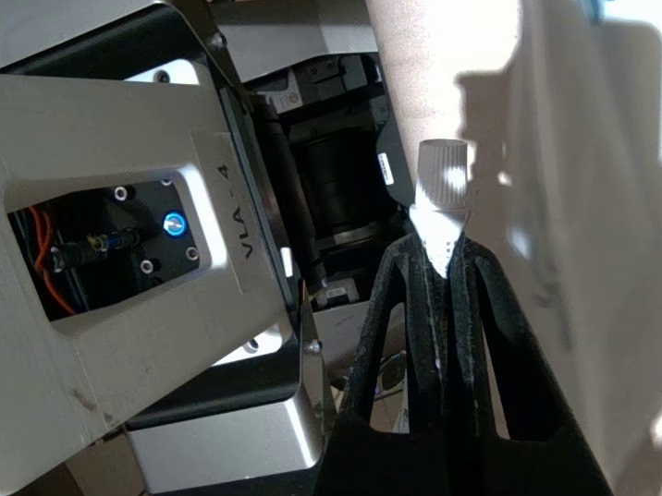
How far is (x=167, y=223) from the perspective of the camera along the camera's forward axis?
17.10 inches

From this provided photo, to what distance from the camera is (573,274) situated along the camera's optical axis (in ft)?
0.769

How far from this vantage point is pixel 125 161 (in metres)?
0.298

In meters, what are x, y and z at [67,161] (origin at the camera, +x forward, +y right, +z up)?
(0.260, -0.108, 0.036)

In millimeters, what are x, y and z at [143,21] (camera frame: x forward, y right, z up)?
(387, -114, 140)

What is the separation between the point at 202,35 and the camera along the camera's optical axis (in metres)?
0.402

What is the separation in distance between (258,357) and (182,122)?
0.169 metres

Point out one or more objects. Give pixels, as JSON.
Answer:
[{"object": "ribbed cap", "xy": [444, 181]}]

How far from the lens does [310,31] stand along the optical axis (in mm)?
780

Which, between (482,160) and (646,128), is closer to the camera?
(646,128)

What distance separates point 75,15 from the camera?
39.5 cm

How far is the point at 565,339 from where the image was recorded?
0.790ft

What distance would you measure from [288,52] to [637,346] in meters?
0.663

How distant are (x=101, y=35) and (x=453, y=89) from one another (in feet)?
0.848

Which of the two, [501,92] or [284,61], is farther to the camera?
[284,61]

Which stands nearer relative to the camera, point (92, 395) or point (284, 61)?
point (92, 395)

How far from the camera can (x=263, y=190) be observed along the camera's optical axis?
0.422 metres
